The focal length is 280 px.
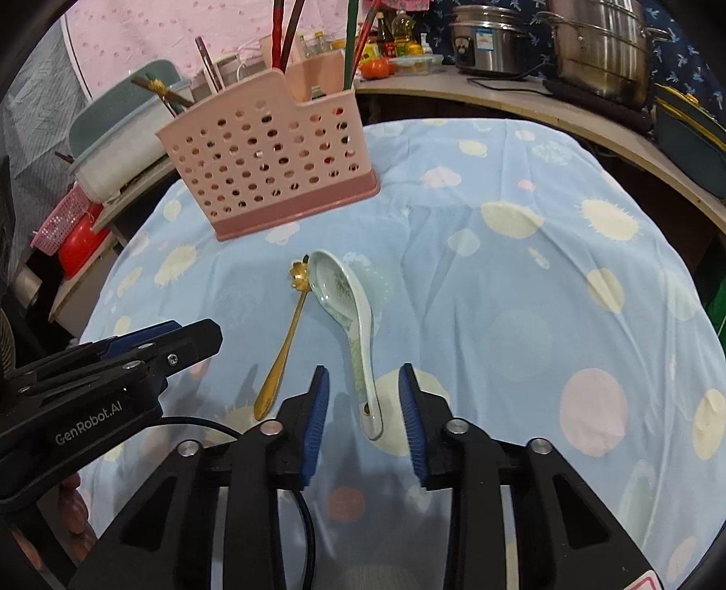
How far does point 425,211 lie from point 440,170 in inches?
3.24

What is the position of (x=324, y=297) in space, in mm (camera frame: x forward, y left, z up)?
(184, 27, 5)

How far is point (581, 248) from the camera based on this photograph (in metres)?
0.15

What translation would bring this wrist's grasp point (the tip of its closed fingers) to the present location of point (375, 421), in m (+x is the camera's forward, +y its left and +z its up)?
(0.003, -0.004, -0.021)

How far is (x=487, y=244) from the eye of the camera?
0.586ft

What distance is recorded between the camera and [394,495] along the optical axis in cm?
10.8

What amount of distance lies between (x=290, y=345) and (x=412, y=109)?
2.551 ft

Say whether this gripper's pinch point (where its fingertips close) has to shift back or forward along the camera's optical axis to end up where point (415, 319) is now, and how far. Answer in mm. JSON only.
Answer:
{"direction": "forward", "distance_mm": 34}

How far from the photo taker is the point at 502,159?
0.25 meters

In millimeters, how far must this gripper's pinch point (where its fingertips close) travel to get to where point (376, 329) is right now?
43

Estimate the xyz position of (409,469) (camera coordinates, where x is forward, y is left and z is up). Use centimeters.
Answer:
(11.4, -2.0, -7.6)

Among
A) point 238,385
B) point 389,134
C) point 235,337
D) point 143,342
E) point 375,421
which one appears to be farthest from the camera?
point 389,134

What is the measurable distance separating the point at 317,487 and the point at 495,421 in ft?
0.30

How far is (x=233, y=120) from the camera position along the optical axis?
0.18 metres

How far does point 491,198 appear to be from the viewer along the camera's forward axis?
0.22m

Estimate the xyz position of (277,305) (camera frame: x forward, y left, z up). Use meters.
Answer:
(0.195, 0.062, 0.000)

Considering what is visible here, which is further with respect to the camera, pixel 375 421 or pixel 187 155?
pixel 187 155

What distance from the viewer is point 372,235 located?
8.51 inches

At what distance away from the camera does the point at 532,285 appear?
0.15 meters

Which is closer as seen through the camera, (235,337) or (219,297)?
(235,337)

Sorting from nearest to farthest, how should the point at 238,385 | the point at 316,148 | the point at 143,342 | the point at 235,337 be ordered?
the point at 143,342
the point at 238,385
the point at 235,337
the point at 316,148

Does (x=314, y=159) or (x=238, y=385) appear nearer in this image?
(x=238, y=385)

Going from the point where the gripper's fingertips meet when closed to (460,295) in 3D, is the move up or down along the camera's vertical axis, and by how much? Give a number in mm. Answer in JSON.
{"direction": "up", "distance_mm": 42}

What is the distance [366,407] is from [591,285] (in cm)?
15.8

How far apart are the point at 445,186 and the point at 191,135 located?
0.24m

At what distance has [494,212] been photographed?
0.19 meters

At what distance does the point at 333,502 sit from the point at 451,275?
0.15 meters
